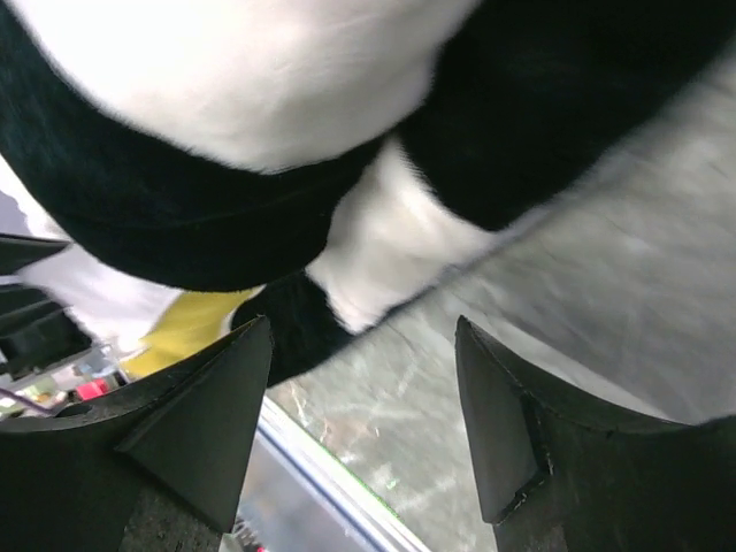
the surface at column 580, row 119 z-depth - 9.7 centimetres
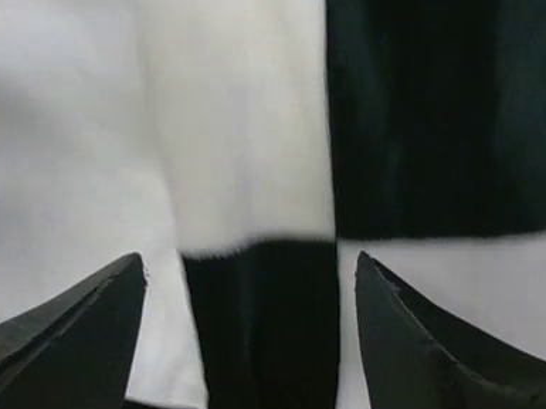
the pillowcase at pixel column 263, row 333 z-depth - 23.2 centimetres
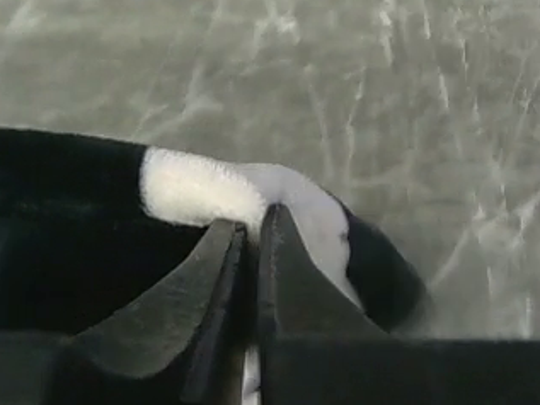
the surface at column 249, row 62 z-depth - 38.9 centimetres
